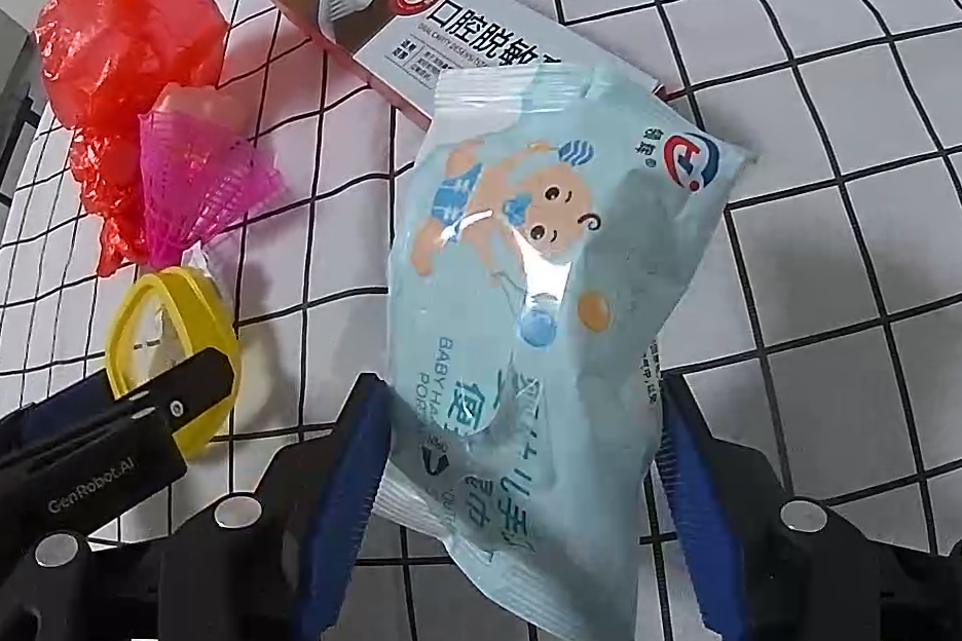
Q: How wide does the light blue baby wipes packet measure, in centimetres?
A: 5.0 centimetres.
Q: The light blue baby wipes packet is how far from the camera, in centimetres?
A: 10.1 centimetres.
